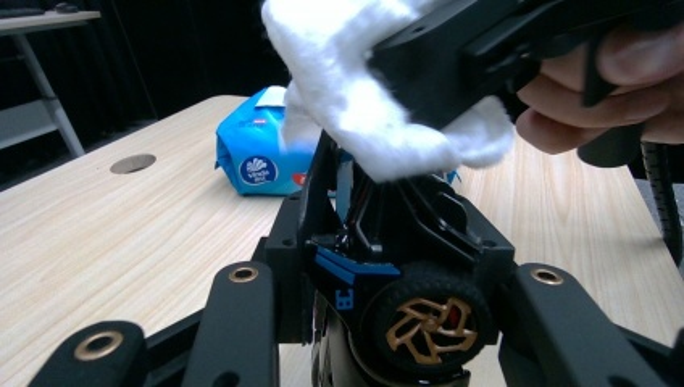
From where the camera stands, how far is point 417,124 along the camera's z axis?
78mm

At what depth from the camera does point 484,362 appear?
0.191 meters

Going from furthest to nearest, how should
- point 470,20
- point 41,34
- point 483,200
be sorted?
point 41,34 > point 483,200 > point 470,20

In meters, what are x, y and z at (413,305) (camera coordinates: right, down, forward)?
(0.014, 0.022, 0.069)

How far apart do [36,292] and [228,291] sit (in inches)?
10.80

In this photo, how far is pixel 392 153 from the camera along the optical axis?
0.075m

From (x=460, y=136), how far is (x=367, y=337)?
5.4 centimetres

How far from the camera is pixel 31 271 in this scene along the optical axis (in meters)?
0.266

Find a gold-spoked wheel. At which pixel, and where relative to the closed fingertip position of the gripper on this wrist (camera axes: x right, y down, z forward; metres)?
[426, 320], offset (0.007, 0.018, -0.045)

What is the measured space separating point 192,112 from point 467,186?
17.02 inches

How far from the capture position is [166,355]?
0.210 ft

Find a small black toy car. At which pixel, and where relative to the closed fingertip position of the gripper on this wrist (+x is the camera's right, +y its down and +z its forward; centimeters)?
[404,242], offset (0.4, 0.3, -3.9)

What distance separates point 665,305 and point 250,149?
31.3 cm

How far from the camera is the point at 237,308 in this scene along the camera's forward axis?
2.37 inches

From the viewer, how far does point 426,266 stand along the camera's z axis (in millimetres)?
72

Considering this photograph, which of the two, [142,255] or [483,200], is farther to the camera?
[483,200]

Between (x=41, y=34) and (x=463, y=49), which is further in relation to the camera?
(x=41, y=34)

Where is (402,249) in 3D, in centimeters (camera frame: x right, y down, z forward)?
(1.3, 1.2, 7.4)

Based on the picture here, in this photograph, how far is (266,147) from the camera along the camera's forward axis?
0.305 meters
